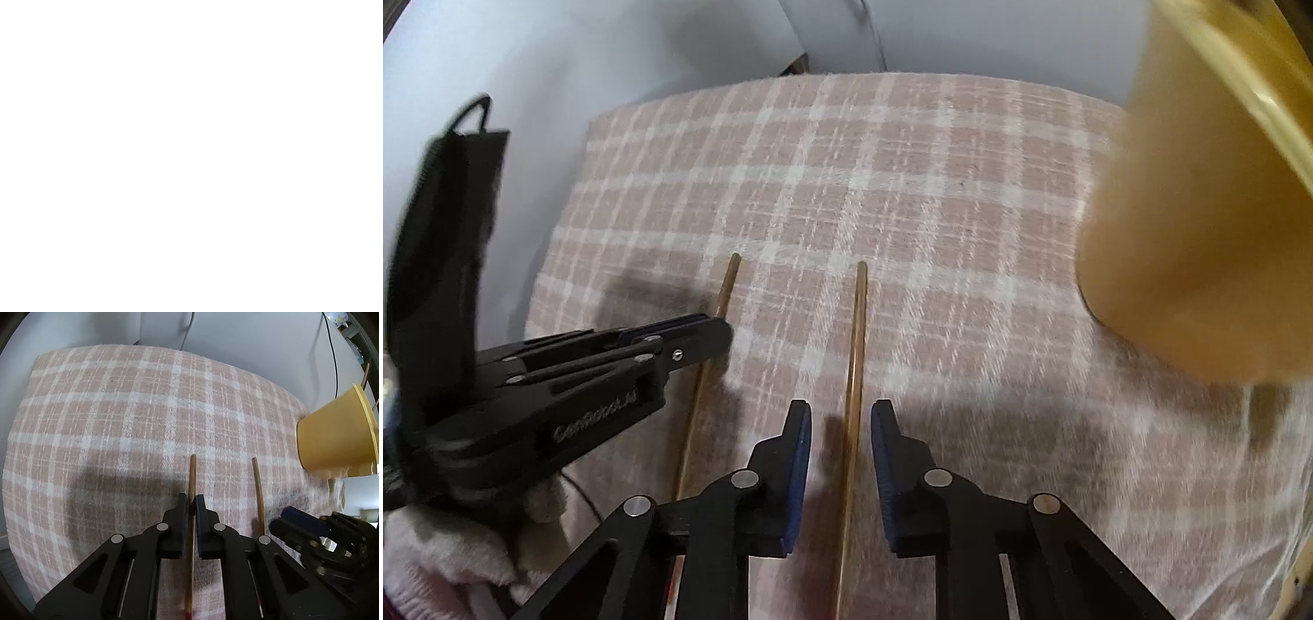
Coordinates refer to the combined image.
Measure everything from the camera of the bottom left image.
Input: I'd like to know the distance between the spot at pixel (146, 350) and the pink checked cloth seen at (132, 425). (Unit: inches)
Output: Estimated: 4.0 inches.
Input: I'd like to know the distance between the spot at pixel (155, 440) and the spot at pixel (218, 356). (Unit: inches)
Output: Estimated: 11.6 inches.
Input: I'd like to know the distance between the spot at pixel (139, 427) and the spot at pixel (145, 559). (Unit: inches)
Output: Estimated: 3.9 inches.
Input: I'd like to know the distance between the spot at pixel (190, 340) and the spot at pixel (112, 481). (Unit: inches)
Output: Estimated: 13.7 inches.
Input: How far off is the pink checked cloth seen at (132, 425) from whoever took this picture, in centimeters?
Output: Depth: 11.4 centimeters.
